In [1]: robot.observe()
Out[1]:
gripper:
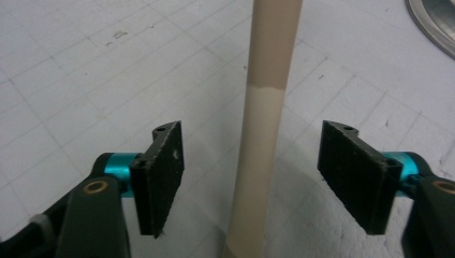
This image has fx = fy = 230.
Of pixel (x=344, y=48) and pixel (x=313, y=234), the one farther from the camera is pixel (x=344, y=48).
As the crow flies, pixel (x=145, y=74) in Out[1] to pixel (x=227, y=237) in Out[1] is 0.10 m.
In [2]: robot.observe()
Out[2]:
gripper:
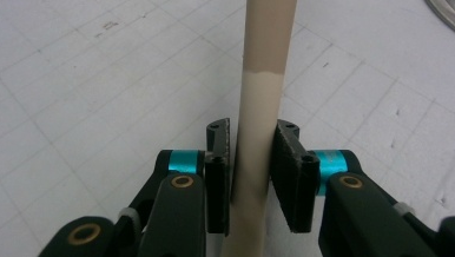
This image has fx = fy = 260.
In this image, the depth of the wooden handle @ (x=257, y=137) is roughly 0.09 m.
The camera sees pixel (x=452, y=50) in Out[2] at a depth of 0.15 m.
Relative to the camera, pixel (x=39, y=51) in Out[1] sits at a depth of 0.14 m.
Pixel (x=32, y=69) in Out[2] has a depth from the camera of 0.13 m.
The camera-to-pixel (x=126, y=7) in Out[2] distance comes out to 0.16 m.
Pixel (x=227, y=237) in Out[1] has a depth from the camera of 0.09 m.
